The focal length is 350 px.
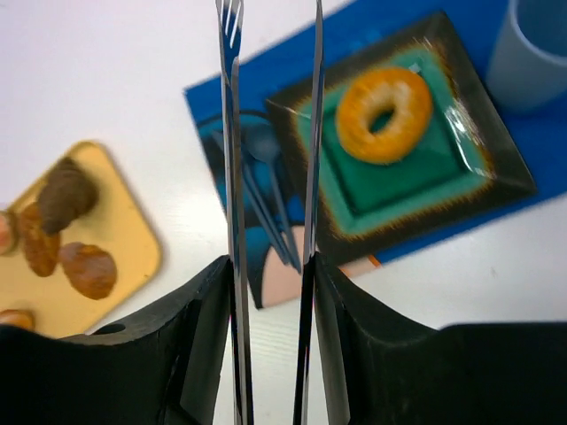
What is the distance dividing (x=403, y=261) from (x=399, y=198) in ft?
0.21

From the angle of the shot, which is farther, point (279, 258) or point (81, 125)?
point (81, 125)

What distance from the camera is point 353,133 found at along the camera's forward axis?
34.1cm

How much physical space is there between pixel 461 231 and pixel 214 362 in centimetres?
30.7

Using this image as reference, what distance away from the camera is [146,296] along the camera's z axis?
17.13 inches

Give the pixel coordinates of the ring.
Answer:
(384, 114)

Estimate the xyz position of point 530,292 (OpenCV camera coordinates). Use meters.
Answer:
(0.229, 0.073, 0.324)

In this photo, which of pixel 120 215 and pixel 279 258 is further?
pixel 120 215

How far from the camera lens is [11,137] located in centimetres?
52.1

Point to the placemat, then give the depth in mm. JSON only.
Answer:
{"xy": [532, 134], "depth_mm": 329}

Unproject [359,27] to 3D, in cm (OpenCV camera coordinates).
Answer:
(8.1, -20.6, 38.1)

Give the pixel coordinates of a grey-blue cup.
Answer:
(536, 49)

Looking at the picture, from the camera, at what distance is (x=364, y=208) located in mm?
360

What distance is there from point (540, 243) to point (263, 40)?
14.65 inches

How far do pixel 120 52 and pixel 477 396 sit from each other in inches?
22.41

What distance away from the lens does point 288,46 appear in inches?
16.00

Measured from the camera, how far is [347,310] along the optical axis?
8.6 centimetres

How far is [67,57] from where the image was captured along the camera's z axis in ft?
1.67

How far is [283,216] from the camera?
0.39m

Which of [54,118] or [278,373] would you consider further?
[54,118]
